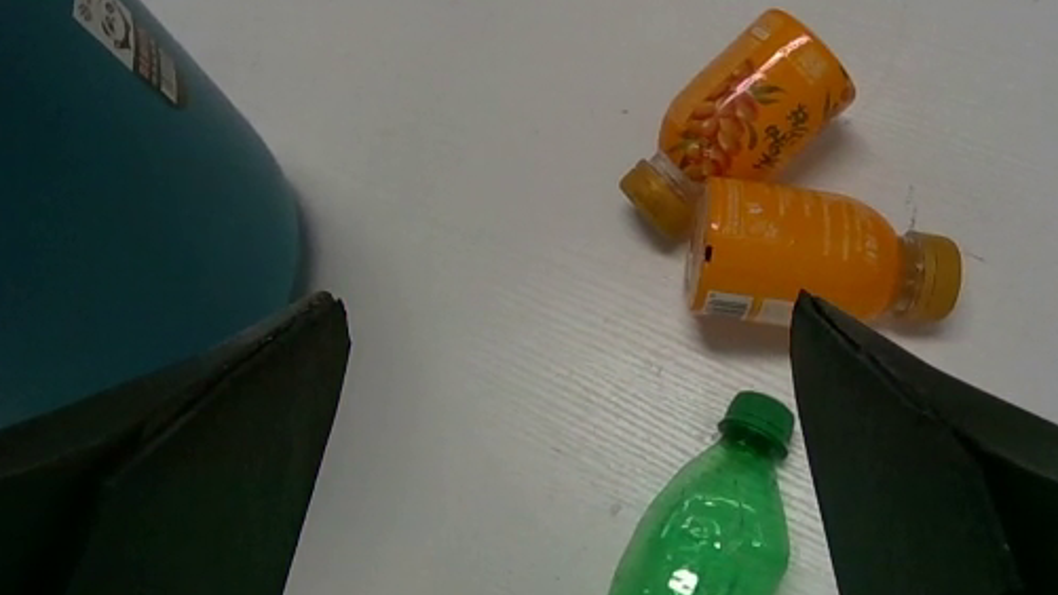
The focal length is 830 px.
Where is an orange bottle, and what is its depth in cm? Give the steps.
Location: (767, 93)
Edge pixels: (643, 213), (821, 42)
Span in pixels = √((821 - 643)² + (213 - 42)²) = 247 px
Real span ≈ 11.7 cm
Depth = focal length × real span / span in pixels = 830 × 11.7 / 247 = 39.3 cm
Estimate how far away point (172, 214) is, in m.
0.336
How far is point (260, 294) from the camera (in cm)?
40.6
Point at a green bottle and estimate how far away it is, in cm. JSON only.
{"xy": [708, 555], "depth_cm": 32.2}
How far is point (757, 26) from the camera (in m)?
0.401
